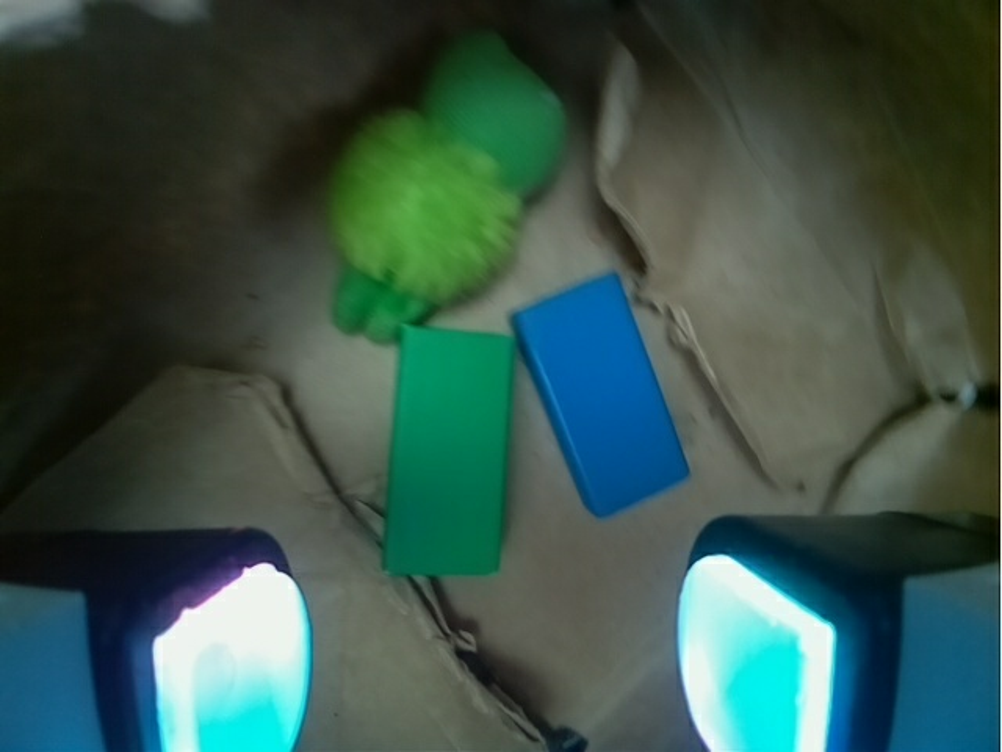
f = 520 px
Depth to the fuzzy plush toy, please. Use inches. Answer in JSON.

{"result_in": 4}

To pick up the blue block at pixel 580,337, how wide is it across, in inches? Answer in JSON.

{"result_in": 1}

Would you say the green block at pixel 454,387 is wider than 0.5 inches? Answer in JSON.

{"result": true}

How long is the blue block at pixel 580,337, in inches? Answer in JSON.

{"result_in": 2}

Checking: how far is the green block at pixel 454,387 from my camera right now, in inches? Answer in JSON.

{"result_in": 5}

